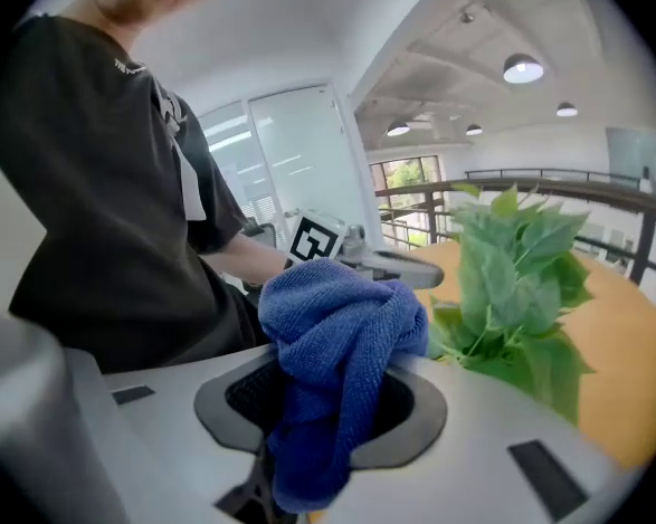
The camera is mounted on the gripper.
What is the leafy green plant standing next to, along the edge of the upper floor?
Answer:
The plant is next to a dark railing.
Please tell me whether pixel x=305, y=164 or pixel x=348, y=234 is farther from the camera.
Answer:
Pixel x=305, y=164.
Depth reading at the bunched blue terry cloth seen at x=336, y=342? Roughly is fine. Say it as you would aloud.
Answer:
Seven centimetres.
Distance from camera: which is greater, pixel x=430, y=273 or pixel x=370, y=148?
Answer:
Pixel x=370, y=148.
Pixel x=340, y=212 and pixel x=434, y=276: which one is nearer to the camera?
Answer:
Pixel x=434, y=276.
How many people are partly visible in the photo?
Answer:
One person
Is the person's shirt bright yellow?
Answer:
No, it is black.
